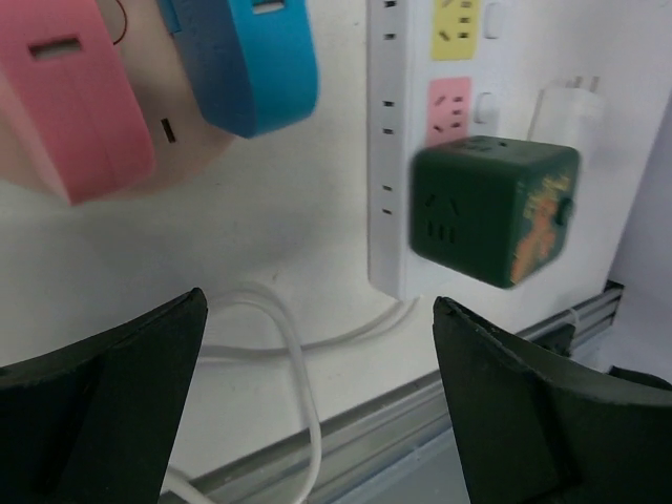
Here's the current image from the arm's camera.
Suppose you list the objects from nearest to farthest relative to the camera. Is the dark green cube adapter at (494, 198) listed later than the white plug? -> No.
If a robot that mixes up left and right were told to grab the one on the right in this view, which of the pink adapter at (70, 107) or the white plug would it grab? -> The pink adapter.
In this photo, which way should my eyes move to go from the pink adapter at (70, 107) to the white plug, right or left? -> Right.
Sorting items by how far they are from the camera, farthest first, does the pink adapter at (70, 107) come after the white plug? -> Yes.
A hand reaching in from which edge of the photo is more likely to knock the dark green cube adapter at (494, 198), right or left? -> Right.
